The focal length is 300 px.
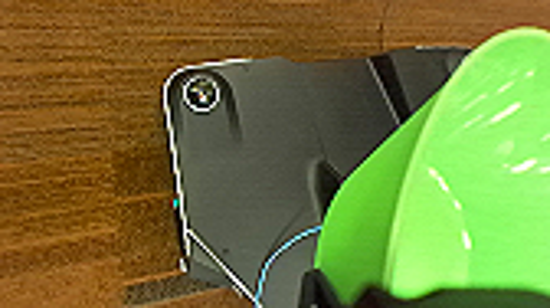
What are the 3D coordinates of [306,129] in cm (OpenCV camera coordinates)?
(5.0, -4.0, 48.0)

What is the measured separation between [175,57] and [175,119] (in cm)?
37.0

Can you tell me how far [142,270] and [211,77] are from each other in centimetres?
46.2

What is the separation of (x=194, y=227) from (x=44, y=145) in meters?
0.478

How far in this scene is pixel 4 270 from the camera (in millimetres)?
594

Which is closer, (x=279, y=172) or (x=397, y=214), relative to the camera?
(x=397, y=214)

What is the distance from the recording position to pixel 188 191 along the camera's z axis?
415mm

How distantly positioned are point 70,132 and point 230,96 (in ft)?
1.420

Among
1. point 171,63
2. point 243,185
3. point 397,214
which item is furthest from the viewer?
point 171,63

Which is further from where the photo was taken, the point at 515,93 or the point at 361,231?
the point at 515,93

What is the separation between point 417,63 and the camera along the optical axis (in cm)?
57.1

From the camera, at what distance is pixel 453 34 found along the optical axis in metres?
0.998

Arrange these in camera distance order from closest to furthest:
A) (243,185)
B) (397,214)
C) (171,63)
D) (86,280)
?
(397,214) → (243,185) → (86,280) → (171,63)

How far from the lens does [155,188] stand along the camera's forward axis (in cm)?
68.1

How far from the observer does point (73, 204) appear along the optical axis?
64.0cm

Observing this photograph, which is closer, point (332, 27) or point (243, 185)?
point (243, 185)

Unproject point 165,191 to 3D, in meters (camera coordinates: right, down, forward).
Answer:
(-0.253, 0.087, 0.685)

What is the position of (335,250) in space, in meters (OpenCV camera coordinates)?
(0.027, 0.042, 0.131)

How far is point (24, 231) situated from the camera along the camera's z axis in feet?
2.009

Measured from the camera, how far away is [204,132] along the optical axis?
1.457 ft

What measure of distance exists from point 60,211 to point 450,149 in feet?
2.410

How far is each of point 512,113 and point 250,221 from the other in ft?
1.068

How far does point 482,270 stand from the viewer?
176 millimetres
